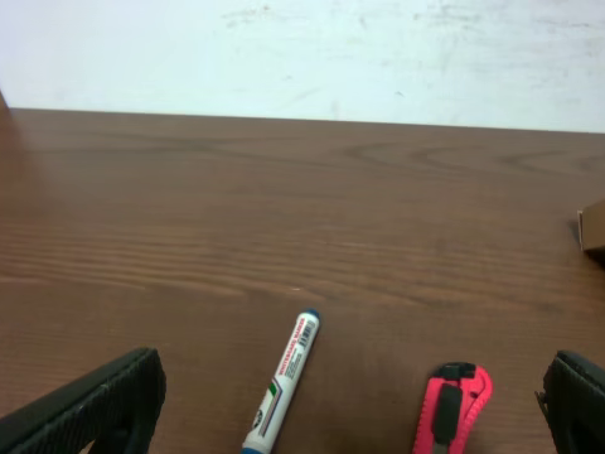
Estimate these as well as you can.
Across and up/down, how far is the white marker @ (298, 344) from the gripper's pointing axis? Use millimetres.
left by 32 mm, down by 110 mm

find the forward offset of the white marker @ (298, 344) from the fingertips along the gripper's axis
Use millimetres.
131 mm

